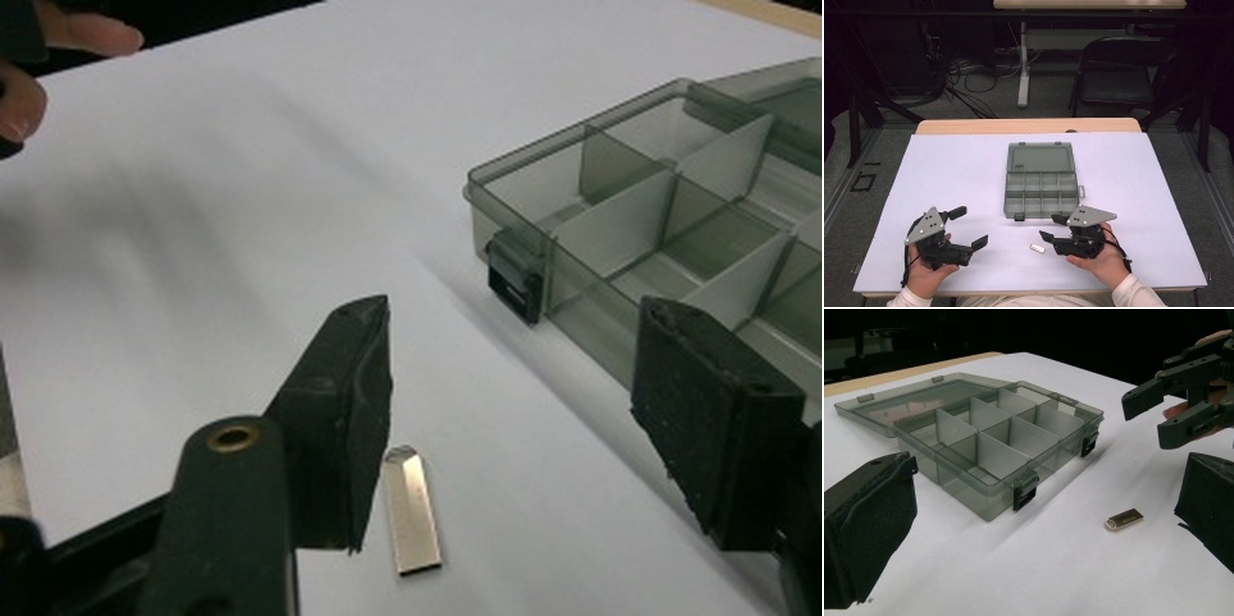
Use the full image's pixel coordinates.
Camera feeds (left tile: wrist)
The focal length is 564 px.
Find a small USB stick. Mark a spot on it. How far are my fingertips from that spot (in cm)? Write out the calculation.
Where the fingertips would meet: at (508, 338), depth: about 11.2 cm
Small USB stick: at (412, 509), depth: about 16.9 cm
Ahead = object depth - fingertip depth = 16.9 - 11.2 = 5.7 cm
Right of the fingertips: about -2.4 cm
Down from the fingertips: about 5.5 cm
Straight-line distance = sqrt(ahead^2 + right^2 + down^2) = sqrt(5.7^2 + (-2.4)^2 + 5.5^2) = 8.3 cm
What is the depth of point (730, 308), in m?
0.191
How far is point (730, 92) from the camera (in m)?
0.296
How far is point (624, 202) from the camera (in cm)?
20.6
